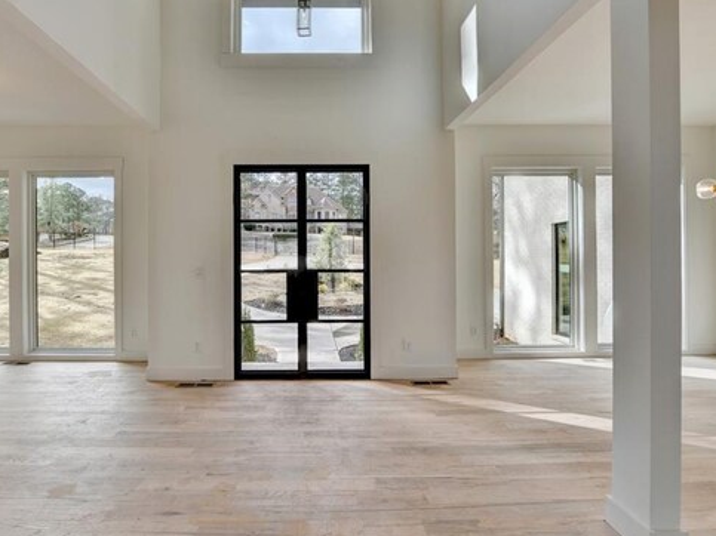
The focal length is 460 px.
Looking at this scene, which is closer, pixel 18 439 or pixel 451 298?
pixel 18 439

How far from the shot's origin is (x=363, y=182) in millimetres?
5051

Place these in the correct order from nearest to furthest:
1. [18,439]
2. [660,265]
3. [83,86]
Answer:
[660,265] → [18,439] → [83,86]

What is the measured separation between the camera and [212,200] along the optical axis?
485 centimetres

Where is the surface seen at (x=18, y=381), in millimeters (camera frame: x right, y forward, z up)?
(-3571, 4638, -1191)

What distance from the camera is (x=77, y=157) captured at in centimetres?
562

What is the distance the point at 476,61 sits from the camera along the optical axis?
13.0 feet

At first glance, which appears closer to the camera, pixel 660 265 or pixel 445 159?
pixel 660 265

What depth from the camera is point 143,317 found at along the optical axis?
5.65 meters

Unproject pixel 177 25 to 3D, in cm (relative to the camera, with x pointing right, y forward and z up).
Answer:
(-192, 475, 256)

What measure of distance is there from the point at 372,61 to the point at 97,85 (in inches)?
109

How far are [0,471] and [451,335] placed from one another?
397 cm

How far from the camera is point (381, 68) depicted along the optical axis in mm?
4945

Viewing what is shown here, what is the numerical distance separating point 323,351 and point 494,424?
201 centimetres

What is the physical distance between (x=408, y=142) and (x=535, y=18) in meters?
2.15

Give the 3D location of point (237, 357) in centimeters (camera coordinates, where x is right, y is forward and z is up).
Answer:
(-130, 491, -97)

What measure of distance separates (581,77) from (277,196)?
318 cm

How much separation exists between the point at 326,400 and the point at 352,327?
40.6 inches

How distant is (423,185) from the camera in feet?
16.5

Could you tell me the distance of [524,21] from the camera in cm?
310

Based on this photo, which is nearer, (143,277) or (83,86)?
(83,86)

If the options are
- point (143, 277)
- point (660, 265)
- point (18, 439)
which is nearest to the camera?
point (660, 265)

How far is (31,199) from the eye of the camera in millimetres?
5698
